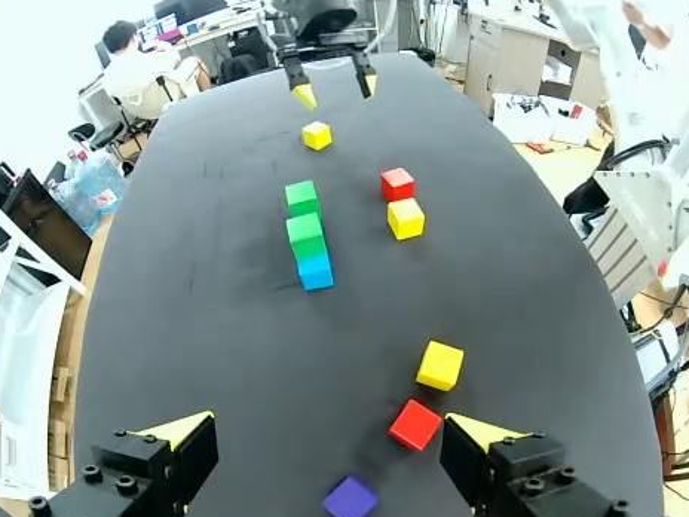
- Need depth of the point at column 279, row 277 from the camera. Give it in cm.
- roughly 33.1 cm
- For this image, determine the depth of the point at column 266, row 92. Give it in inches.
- roughly 24.7 in
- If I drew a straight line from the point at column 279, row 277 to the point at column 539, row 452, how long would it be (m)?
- roughly 0.300 m
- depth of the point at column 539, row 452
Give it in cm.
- roughly 5.9 cm
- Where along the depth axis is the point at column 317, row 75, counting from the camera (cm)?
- roughly 65.8 cm
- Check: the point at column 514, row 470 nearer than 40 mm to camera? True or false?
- false
